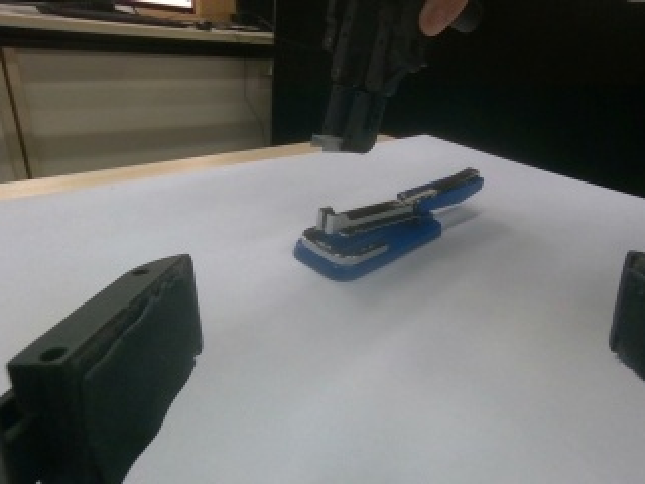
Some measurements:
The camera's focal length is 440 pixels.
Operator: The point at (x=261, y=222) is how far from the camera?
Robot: 0.367m
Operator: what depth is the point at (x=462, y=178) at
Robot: 0.410m
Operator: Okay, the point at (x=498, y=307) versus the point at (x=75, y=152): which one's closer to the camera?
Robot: the point at (x=498, y=307)
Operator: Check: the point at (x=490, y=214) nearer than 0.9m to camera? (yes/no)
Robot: yes
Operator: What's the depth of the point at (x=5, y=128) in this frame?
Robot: 1.420m
